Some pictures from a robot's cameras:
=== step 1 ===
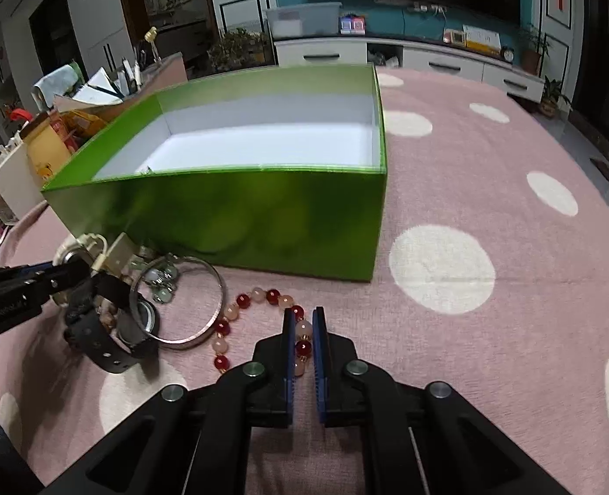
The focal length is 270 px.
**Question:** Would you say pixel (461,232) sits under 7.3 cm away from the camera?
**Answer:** nope

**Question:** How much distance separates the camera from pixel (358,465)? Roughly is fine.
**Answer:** approx. 9 cm

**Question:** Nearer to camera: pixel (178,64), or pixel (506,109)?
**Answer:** pixel (506,109)

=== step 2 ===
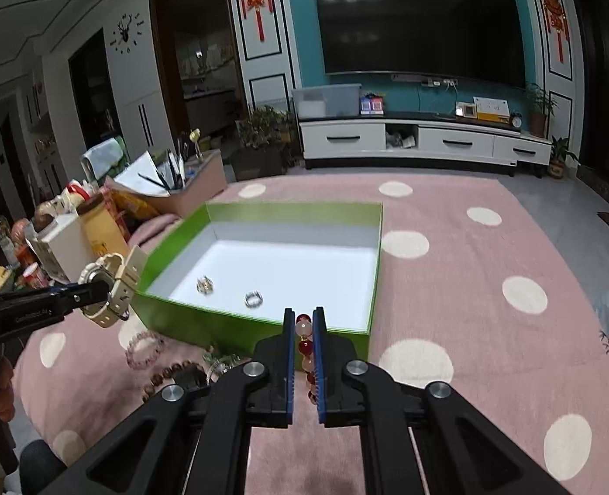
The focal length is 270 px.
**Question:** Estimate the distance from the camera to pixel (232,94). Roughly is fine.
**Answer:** approx. 350 cm

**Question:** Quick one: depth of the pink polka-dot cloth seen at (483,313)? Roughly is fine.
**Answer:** approx. 25 cm

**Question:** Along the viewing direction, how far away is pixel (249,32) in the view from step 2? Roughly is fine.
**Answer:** approx. 164 cm

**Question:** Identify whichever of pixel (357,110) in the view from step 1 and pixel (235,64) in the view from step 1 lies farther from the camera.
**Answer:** pixel (235,64) in the view from step 1

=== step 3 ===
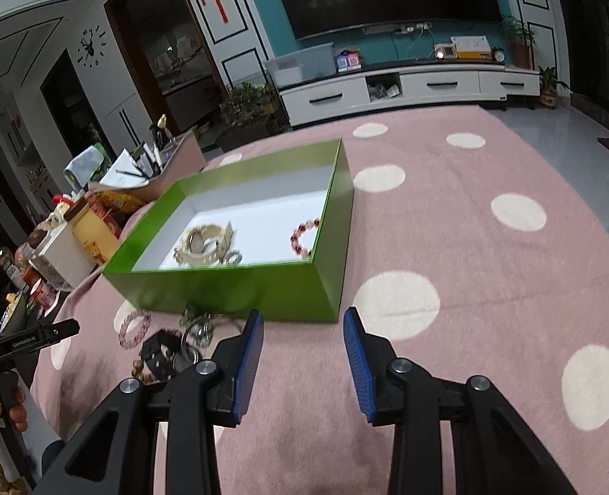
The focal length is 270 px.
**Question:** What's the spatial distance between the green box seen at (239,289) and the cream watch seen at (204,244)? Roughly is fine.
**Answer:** approx. 19 cm

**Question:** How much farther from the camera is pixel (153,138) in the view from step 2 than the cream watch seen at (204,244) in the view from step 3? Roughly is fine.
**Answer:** 204 cm

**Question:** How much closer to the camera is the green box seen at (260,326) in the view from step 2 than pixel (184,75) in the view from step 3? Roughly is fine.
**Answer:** 304 cm

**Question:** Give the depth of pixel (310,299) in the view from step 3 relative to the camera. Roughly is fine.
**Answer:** approx. 19 cm

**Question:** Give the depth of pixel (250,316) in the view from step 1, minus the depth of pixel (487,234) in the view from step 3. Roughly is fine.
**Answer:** -8 cm

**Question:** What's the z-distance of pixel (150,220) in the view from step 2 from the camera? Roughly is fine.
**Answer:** approx. 51 cm

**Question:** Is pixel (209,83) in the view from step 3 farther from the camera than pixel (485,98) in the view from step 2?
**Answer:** yep

